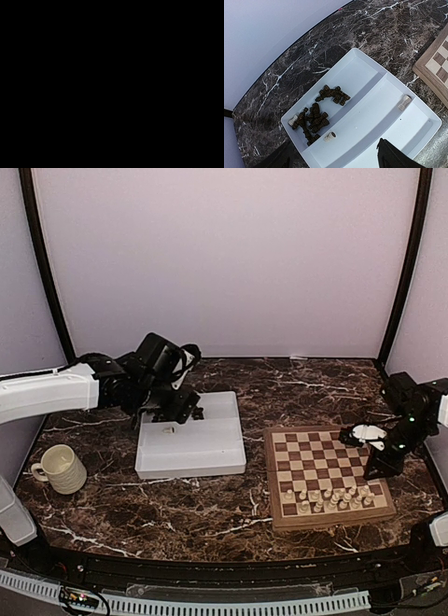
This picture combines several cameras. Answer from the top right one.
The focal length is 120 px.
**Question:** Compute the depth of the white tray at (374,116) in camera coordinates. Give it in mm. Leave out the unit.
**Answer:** 245

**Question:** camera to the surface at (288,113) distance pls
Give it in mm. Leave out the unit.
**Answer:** 286

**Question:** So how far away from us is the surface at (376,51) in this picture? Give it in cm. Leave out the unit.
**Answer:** 30.0

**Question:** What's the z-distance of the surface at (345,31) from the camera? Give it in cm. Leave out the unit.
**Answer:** 35.9

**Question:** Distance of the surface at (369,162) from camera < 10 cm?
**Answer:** no

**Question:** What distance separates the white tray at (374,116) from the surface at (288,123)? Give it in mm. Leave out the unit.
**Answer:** 214

